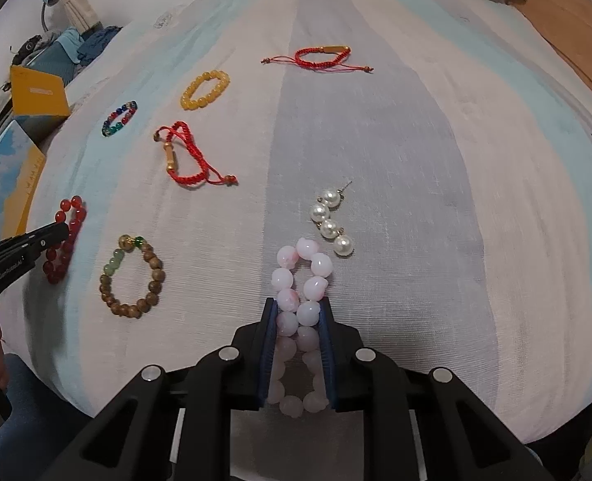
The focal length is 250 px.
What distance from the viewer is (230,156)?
0.18m

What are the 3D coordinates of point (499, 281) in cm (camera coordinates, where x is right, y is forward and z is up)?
(12.8, 12.1, -2.5)

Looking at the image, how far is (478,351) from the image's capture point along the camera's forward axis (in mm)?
107

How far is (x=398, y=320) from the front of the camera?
0.12 m

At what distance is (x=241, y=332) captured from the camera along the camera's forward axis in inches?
3.60

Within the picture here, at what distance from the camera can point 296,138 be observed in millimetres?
182

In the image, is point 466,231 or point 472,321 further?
point 466,231

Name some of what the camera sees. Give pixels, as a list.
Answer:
- pale pink bead bracelet (299, 301)
- brown wooden bead bracelet (132, 276)

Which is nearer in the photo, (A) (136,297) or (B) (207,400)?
(B) (207,400)

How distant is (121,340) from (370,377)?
0.16m

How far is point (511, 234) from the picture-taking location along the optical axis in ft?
0.43

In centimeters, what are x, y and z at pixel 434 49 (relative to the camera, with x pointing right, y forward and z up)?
(21.2, 26.3, 29.6)

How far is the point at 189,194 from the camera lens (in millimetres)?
172

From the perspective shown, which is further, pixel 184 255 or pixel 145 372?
pixel 184 255

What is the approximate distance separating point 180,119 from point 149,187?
0.09m

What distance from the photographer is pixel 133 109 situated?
250 mm

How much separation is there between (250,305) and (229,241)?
0.139 feet

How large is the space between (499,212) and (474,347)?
98 millimetres
